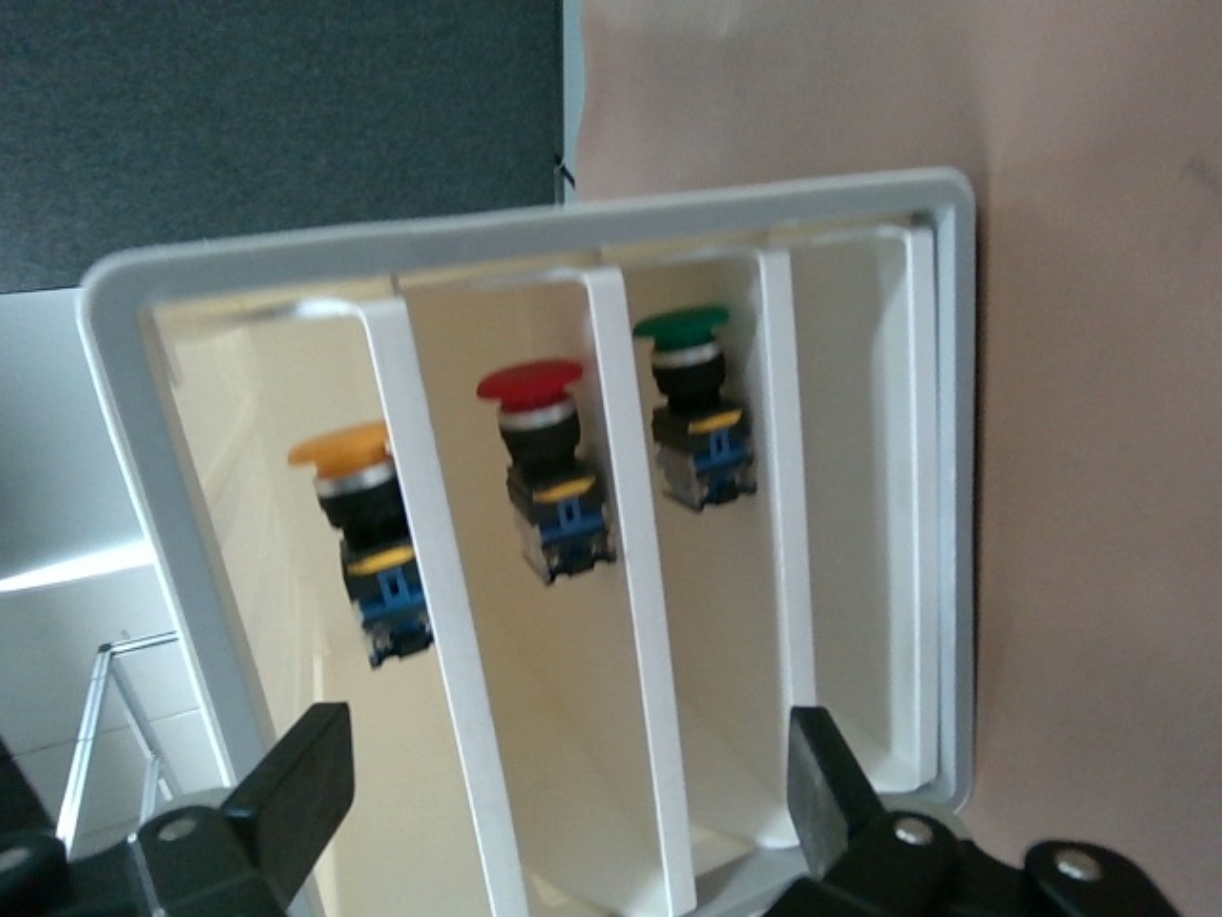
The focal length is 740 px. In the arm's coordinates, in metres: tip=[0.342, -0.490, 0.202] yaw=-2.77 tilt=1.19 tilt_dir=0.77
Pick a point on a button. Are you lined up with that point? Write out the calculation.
Button: pixel (359, 516)
Spot straight below the gripper: (1170, 535)
Gap right in the image: about -0.110 m
Gap up in the image: about 0.009 m
Image right, in the arm's axes = (cos(yaw), sin(yaw)) = (cos(-2.77), sin(-2.77)) = (-0.932, -0.363)
Image up, in the arm's axes = (-sin(yaw), cos(yaw)) = (0.363, -0.932)
Move = gap right * image right + gap up * image up = -0.110 * (-0.932, -0.363) + 0.009 * (0.363, -0.932) = (0.106, 0.032) m
Goal = tip + move = (0.342, -0.490) + (0.106, 0.032) = (0.448, -0.458) m
Length of the move = sqrt(0.106^2 + 0.032^2) = 0.111 m
Lined up (within 0.02 m)? 0.111 >= 0.02, so no
